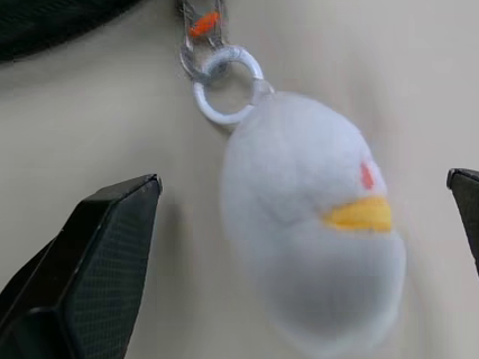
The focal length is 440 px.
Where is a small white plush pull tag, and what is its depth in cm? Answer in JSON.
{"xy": [321, 251], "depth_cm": 9.3}
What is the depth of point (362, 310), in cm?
9.7
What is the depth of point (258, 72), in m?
0.124
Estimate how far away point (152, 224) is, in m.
0.095
